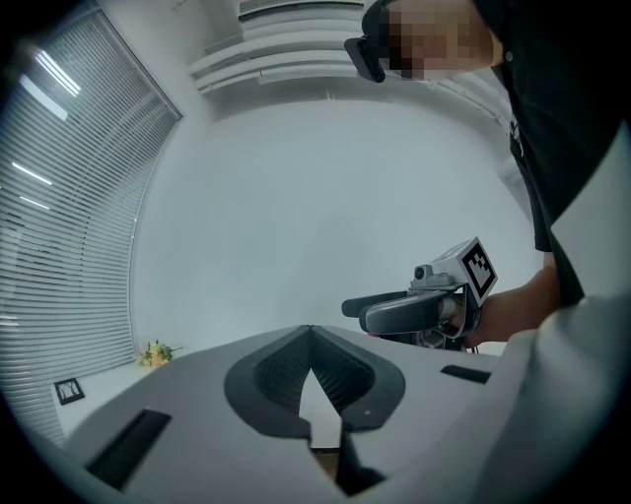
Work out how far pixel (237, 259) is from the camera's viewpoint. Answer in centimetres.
~78 centimetres
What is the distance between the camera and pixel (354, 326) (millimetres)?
~711 millimetres
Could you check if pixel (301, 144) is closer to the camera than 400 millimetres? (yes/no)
no
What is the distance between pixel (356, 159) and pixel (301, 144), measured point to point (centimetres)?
~39 centimetres
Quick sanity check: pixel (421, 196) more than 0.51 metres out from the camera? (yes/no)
yes
